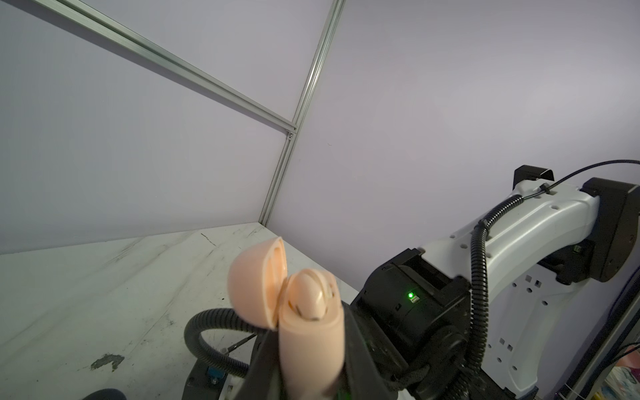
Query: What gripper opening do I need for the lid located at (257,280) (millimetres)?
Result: Something like 19 millimetres.
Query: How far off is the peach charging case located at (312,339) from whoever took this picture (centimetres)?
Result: 6.6 centimetres or so.
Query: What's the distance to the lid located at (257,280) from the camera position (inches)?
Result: I'd say 2.9 inches.
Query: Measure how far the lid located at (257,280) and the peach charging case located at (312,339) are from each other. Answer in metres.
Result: Roughly 0.024 metres.
